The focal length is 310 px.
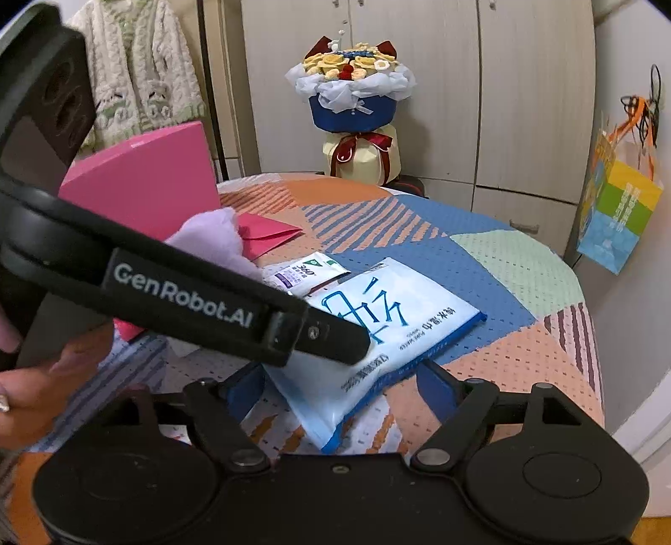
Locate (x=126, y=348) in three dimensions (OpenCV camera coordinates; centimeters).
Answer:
(-14.5, 5.0, 17.8)

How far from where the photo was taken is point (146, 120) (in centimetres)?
84.5

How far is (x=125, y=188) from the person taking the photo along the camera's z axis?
224 mm

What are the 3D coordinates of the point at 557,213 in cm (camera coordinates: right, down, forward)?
(66.6, -19.1, 76.5)

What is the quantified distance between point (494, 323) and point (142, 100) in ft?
3.837

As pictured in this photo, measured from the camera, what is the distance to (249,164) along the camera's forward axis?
3.928 ft

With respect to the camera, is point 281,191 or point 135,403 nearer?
point 135,403

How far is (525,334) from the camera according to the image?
0.554 feet

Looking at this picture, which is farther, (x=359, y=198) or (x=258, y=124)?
(x=258, y=124)

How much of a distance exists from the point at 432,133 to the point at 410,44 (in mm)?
267

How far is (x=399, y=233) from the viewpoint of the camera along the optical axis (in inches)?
11.07

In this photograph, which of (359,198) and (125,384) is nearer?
(125,384)

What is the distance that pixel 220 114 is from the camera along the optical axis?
1.070 m

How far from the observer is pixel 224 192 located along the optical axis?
0.417m

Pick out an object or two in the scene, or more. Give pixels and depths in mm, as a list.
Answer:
- pink box (141, 179): 236 mm

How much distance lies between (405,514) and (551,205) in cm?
99.2

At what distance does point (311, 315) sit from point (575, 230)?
1.007 meters

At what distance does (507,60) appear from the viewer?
1.947 feet
